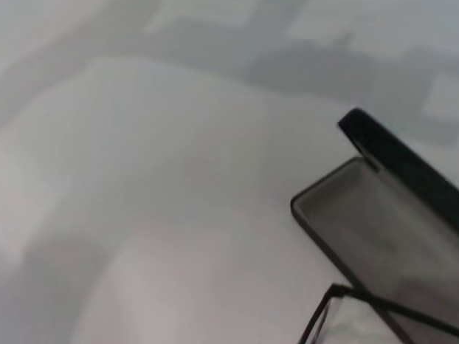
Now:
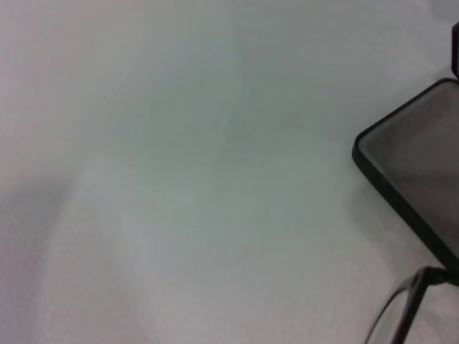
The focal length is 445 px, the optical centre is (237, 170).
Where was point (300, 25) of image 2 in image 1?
[259, 122]
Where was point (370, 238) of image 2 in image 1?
[303, 271]
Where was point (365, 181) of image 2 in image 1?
[301, 230]
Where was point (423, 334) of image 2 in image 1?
[338, 340]
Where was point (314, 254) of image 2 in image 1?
[262, 282]
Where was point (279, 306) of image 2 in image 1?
[235, 321]
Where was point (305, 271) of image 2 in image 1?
[255, 295]
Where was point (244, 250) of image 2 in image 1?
[212, 280]
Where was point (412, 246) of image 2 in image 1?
[332, 276]
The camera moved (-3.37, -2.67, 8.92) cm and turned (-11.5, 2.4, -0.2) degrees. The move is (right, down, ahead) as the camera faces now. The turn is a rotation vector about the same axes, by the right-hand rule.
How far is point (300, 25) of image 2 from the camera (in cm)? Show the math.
In image 1: (259, 122)
Lens distortion: small
Corrected for the turn = (259, 122) rotated by (11.5, -2.4, 0.2) degrees = (241, 29)
Shift in x = 241 - 300 = -59 px
Pixels from centre = 241 - 237 = 4 px
Depth = (focal length × move right - pixels from centre × move ahead) / shift = (445 × (-3.37) - 4 × 8.92) / (-59) = (-1499.65 - 35.68) / (-59) = -1535.33 / (-59) = 26.0 cm
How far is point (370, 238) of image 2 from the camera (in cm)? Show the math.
In image 1: (303, 271)
Lens distortion: small
Corrected for the turn = (303, 271) rotated by (11.5, -2.4, 0.2) degrees = (282, 180)
Shift in x = 282 - 370 = -88 px
Pixels from centre = 282 - 237 = 45 px
Depth = (focal length × move right - pixels from centre × move ahead) / shift = (445 × (-3.37) - 45 × 8.92) / (-88) = (-1499.65 - 401.4) / (-88) = -1901.05 / (-88) = 21.6 cm
